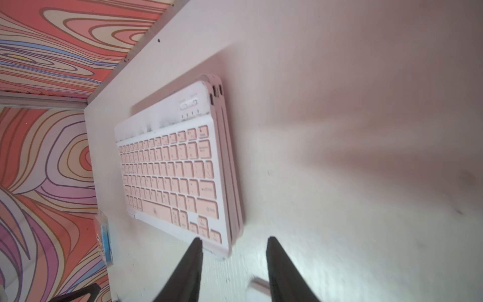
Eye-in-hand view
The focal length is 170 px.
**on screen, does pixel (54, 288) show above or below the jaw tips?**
below

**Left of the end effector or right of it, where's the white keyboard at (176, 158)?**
left

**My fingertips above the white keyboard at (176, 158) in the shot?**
no

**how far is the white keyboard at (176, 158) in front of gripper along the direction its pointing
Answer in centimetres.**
9.9

